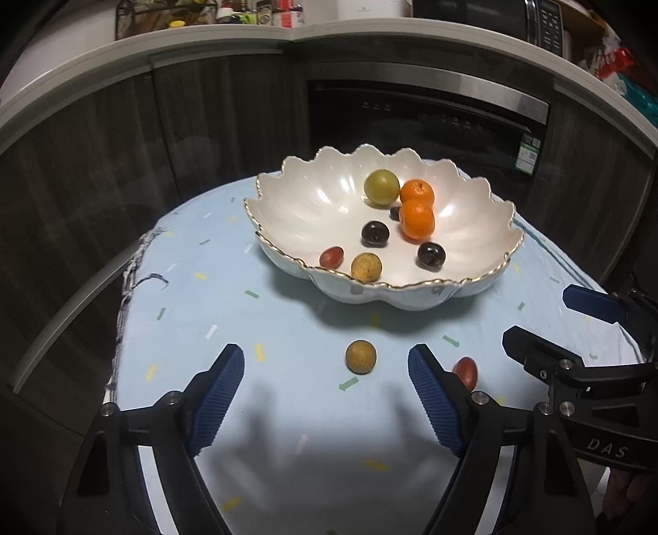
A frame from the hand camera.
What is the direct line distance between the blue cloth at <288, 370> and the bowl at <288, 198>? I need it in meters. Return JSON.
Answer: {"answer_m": 0.203}
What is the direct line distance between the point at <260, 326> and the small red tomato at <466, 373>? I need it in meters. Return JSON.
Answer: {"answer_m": 0.165}
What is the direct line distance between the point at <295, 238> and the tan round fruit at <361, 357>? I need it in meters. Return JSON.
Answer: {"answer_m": 0.150}
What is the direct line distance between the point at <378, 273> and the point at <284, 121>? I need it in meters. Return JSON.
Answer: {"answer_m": 0.592}
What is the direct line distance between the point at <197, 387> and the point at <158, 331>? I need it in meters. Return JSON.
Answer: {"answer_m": 0.165}
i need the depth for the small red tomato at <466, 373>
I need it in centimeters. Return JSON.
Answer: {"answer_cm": 15.1}
